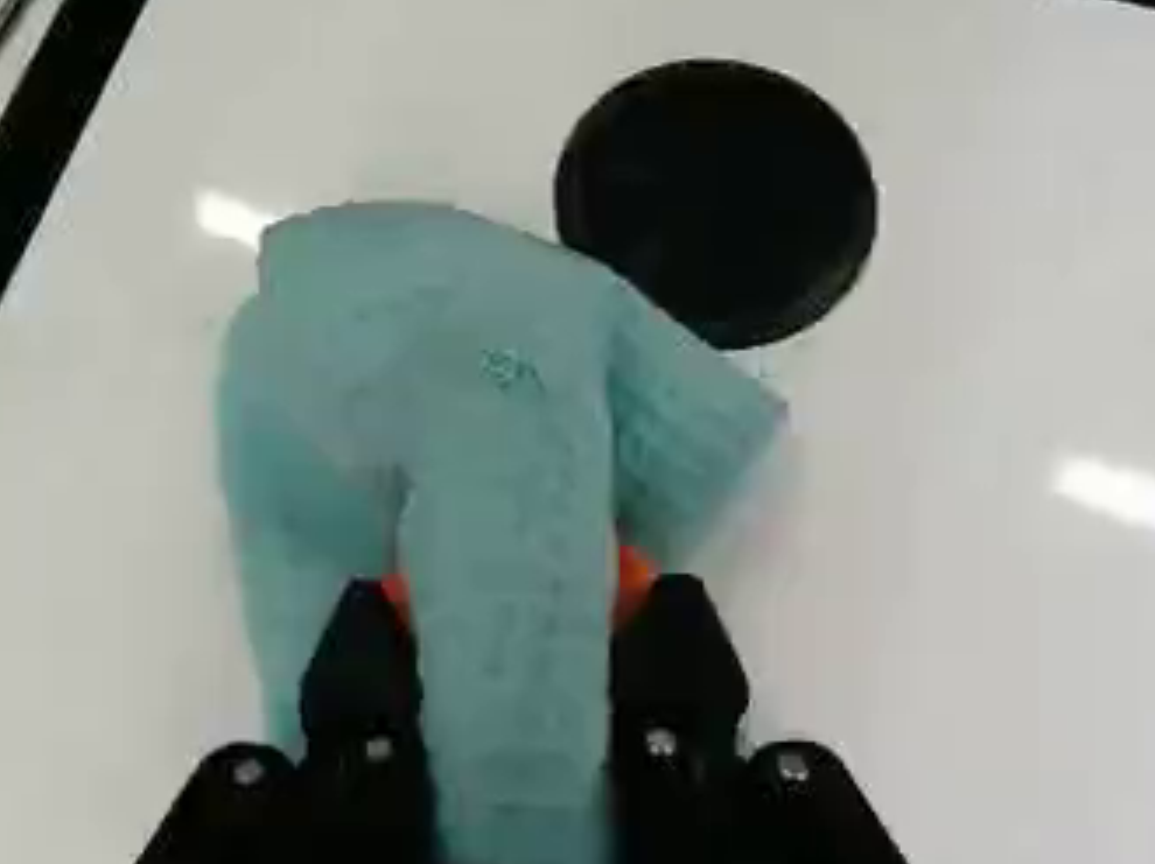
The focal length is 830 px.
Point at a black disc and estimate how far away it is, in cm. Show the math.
Position in the image: (715, 183)
Opposite edges: (599, 106), (853, 279)
Apparent span = sqrt((853 - 599)**2 + (279 - 106)**2) = 307 px
True span ~ 8.7 cm
Depth = focal length * true span / apparent span = 830 * 8.7 / 307 = 23.5 cm
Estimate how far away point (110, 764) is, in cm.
20.3
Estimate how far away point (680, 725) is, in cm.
12.9
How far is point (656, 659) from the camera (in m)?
0.134
